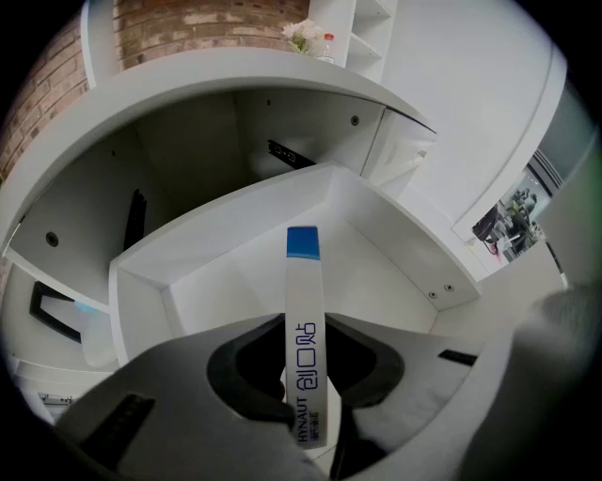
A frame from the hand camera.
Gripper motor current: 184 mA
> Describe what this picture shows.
A gripper holds a slim white box with a blue end and Chinese lettering over an open, empty white drawer, with a brick wall in the background.
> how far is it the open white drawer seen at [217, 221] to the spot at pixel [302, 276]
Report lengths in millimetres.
About 122mm
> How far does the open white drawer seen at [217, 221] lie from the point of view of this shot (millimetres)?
About 149mm
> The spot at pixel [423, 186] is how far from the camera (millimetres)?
About 760mm
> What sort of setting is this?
Indoors, at white drawer furniture
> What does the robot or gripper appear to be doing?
Putting a box into, or taking it from, a drawer
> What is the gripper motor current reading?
184 mA
